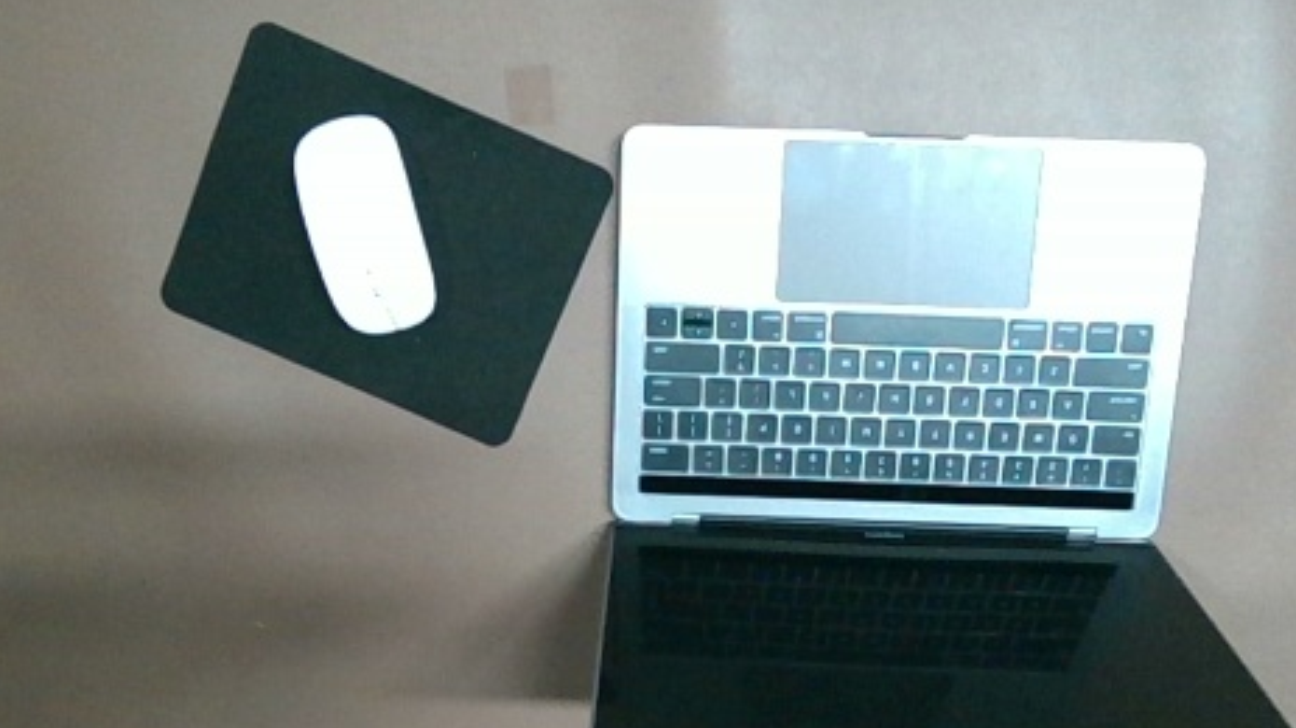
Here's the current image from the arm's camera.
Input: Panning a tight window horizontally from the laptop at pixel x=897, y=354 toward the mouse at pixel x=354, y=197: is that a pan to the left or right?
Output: left
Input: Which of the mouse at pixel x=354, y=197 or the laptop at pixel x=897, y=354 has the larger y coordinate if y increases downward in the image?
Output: the laptop
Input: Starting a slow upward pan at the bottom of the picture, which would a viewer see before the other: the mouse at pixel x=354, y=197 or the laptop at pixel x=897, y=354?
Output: the laptop
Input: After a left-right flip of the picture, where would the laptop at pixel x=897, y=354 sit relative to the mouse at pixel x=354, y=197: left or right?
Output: left
